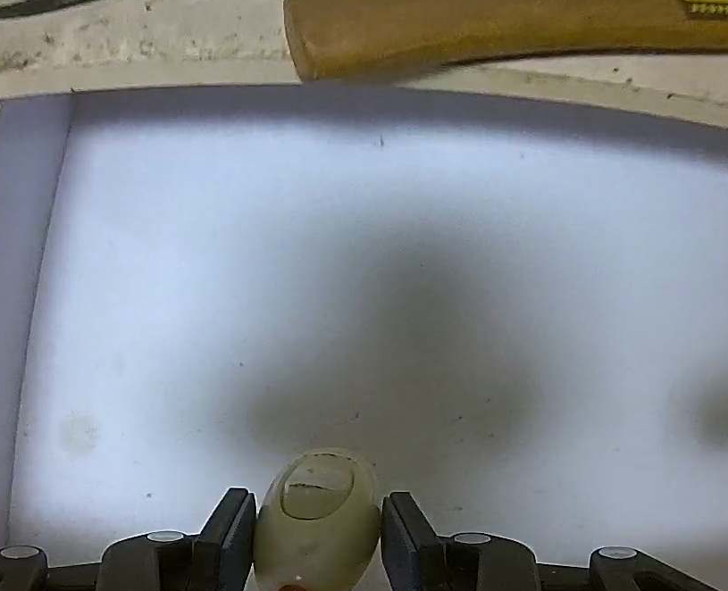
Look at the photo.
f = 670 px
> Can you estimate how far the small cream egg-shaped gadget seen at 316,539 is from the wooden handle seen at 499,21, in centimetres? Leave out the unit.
14.8
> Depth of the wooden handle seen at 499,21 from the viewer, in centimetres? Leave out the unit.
18.0
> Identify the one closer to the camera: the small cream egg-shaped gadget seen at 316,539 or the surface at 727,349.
small cream egg-shaped gadget seen at 316,539
